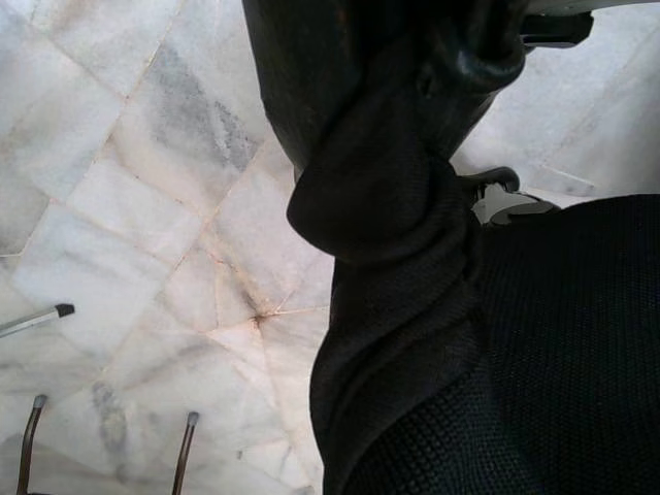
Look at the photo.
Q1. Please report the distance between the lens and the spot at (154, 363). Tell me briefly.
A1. Depth: 962 millimeters.

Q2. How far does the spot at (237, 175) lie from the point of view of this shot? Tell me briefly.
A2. Approximately 786 millimeters.

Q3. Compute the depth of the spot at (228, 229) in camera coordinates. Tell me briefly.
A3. Around 828 millimeters.

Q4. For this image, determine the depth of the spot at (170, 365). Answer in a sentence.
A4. I'd say 965 millimeters.

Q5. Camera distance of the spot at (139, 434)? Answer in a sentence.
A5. It's 1053 millimeters away.

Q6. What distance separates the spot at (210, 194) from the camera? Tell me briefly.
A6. About 799 millimeters.

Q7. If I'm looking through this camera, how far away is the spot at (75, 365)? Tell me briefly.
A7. 970 millimeters from the camera.

